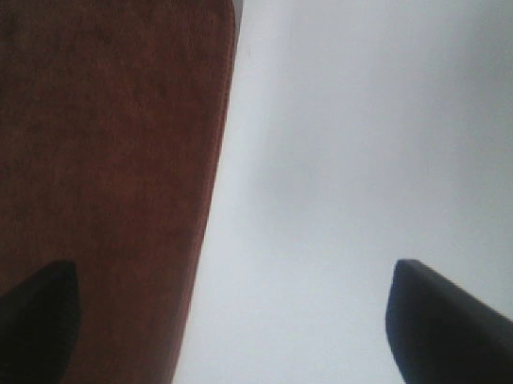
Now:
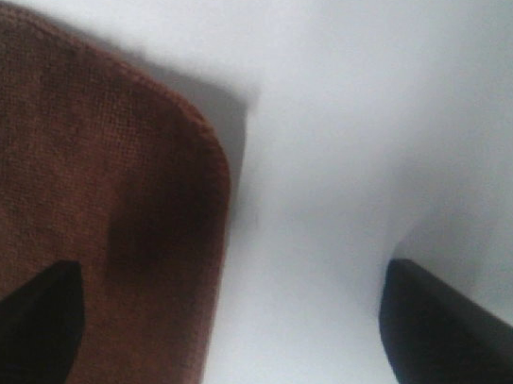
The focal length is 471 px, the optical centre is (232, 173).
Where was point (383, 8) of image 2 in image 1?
out of view
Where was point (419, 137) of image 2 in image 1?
out of view
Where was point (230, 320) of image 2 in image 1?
[236, 125]
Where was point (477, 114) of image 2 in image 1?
out of view
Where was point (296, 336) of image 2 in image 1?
[276, 129]
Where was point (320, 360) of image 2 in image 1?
[291, 143]
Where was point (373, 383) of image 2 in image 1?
[322, 154]
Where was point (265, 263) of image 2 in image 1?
[256, 85]
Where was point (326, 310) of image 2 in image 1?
[292, 110]
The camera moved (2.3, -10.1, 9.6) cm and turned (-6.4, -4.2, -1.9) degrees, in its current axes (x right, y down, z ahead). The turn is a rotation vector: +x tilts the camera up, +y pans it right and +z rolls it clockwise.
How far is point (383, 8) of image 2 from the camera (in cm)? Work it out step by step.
Same point in image 1: out of view, so can't triangulate
Depth by eye ≈ 11.7 cm
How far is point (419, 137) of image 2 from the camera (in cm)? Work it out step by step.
Same point in image 1: out of view, so can't triangulate
Depth by eye ≈ 12.5 cm
